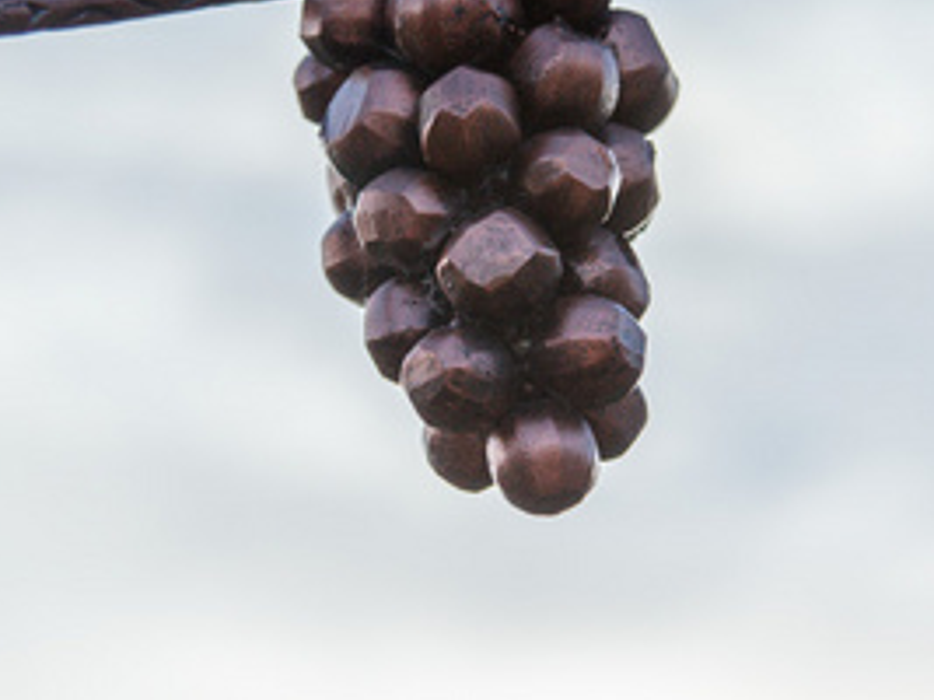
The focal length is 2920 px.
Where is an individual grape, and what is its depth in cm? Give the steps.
Position in the image: (456, 12)
Opposite edges: (393, 22), (519, 5)
Size in pixels = sqrt((519 - 393)^2 + (22 - 5)^2) = 127 px
Real size: about 2.2 cm
Distance from the camera = focal length * real size / size in pixels = 2920 * 2.2 / 127 = 50.6 cm
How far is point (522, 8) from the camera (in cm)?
51.5
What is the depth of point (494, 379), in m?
0.484
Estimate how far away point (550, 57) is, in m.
0.501
